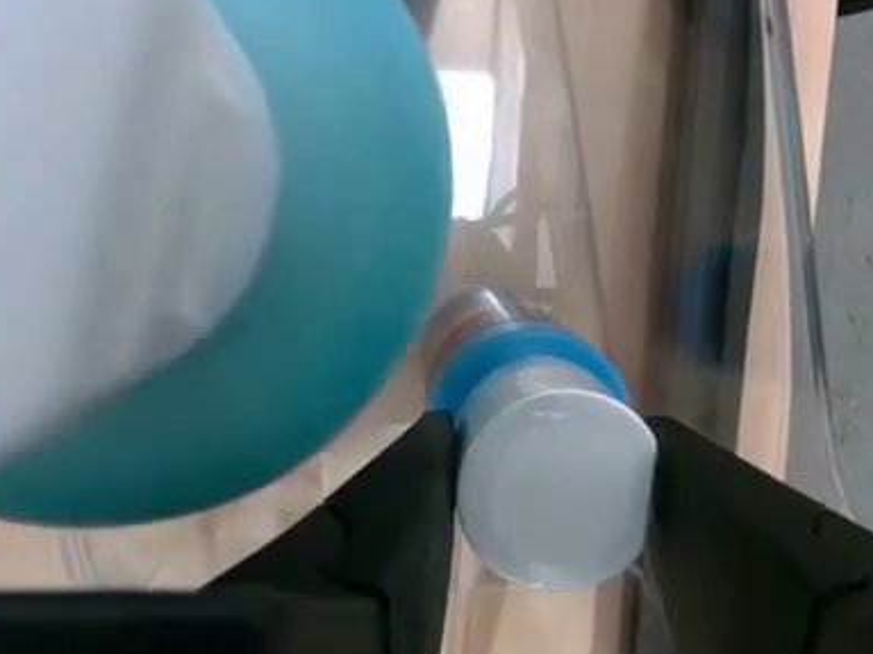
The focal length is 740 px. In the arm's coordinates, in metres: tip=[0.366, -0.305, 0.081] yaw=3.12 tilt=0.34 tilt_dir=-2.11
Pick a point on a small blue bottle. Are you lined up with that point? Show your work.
Small blue bottle: pixel (535, 453)
Going straight down, the gripper lands at: (549, 447)
Offset right in the picture ~ -0.007 m
Offset up in the picture ~ 0.004 m
Picture right, in the arm's axes = (cos(yaw), sin(yaw)) = (cos(3.12), sin(3.12)) = (-1.000, 0.022)
Picture up, in the arm's axes = (-sin(yaw), cos(yaw)) = (-0.022, -1.000)
Move = offset right * picture right + offset up * picture up = -0.007 * (-1.000, 0.022) + 0.004 * (-0.022, -1.000) = (0.007, -0.004) m
Goal = tip + move = (0.366, -0.305) + (0.007, -0.004) = (0.373, -0.309) m
Distance to move = sqrt(0.007**2 + (-0.004)**2) = 0.008 m
Lined up (within 0.02 m)? 0.008 < 0.02, so yes
